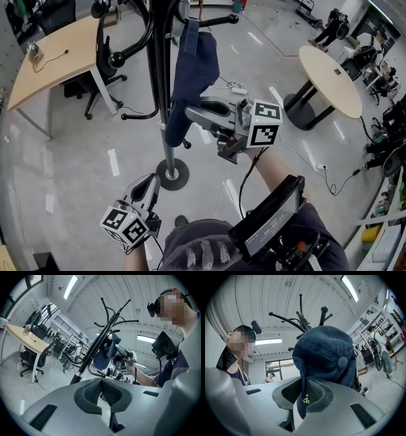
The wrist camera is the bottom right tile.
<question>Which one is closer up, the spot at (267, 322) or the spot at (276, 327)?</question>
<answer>the spot at (267, 322)</answer>
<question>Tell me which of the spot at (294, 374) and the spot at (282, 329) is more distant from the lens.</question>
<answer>the spot at (294, 374)</answer>
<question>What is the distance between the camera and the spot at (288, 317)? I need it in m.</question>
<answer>1.27 meters</answer>
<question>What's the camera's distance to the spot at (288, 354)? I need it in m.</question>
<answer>3.18 meters</answer>
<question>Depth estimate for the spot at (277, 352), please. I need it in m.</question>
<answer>2.75 meters</answer>
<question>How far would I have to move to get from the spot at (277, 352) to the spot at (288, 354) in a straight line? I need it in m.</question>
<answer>0.71 meters</answer>
